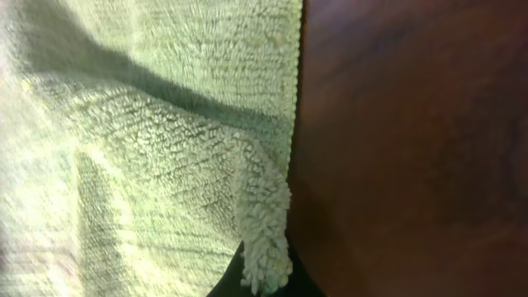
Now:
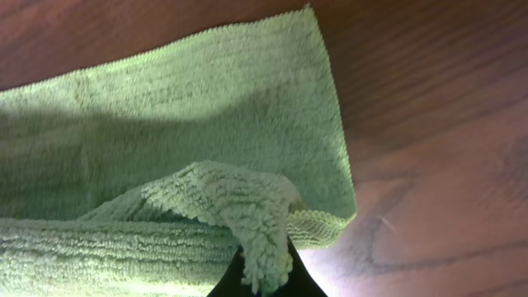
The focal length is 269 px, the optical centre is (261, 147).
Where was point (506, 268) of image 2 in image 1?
out of view
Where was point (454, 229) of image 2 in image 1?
out of view
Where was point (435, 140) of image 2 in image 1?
out of view
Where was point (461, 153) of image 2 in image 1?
out of view
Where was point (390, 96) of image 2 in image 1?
out of view
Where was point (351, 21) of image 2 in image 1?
out of view
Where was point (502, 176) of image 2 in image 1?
out of view
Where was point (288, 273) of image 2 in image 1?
on the gripper
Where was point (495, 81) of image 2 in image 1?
out of view
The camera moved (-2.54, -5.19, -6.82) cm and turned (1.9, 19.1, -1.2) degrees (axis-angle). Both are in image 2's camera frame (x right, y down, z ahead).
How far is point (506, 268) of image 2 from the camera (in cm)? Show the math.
Same point in image 1: out of view, so can't triangulate
Estimated depth ~ 13.7 cm
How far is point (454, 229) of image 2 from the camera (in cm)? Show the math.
Same point in image 1: out of view, so can't triangulate
Estimated depth ~ 14.0 cm
